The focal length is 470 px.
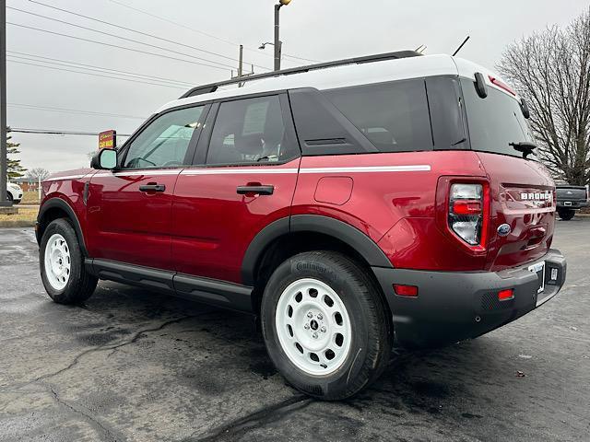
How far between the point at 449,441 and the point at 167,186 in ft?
8.05

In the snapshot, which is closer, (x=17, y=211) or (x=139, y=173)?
(x=139, y=173)

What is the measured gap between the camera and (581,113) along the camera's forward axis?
84.9 ft

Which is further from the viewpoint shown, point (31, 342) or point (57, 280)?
point (57, 280)

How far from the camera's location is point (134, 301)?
4.77 meters

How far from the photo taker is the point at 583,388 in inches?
114

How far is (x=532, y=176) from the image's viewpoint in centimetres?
275

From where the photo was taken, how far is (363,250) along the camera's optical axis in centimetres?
245

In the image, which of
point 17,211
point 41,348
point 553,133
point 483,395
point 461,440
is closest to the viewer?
point 461,440

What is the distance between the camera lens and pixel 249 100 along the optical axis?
10.8ft

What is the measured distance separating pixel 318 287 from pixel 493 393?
123 centimetres

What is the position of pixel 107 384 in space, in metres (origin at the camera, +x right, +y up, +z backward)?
(-1.10, -0.96, -2.76)

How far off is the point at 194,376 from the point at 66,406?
72 cm

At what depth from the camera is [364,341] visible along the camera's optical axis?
7.97 ft

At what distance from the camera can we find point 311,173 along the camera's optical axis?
269cm

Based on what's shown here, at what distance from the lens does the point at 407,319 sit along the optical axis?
7.74ft

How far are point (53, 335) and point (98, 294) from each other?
1.47 metres

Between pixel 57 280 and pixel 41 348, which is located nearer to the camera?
pixel 41 348

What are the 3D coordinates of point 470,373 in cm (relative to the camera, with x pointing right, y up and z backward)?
(115, -100, -308)

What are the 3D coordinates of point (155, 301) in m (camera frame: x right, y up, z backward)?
(-1.42, -0.82, -4.77)

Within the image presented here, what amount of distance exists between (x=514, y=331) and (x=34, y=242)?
346 inches

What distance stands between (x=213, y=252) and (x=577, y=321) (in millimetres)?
3531

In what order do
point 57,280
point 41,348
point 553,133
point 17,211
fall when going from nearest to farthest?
1. point 41,348
2. point 57,280
3. point 17,211
4. point 553,133
